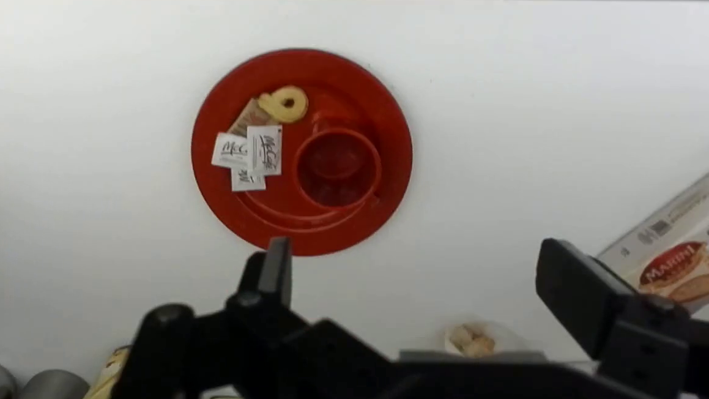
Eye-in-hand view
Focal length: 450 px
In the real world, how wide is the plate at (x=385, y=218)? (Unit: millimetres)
Something like 260 millimetres.

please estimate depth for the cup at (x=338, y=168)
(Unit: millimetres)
Estimated at 529 millimetres.

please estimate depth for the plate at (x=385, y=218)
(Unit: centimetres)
54.2 centimetres.

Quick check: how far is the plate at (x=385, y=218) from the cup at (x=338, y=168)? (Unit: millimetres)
About 83 millimetres apart.

